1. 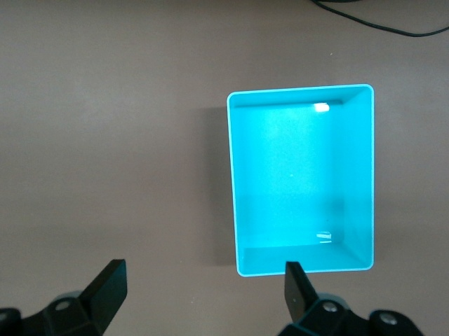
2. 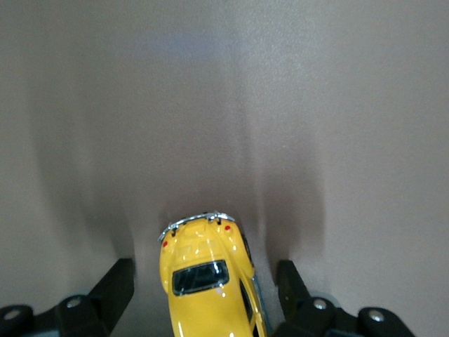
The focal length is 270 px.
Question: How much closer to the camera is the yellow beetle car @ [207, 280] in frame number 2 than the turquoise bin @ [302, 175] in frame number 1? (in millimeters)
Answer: 430 millimetres

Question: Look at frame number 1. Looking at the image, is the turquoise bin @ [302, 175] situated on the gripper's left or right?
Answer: Right

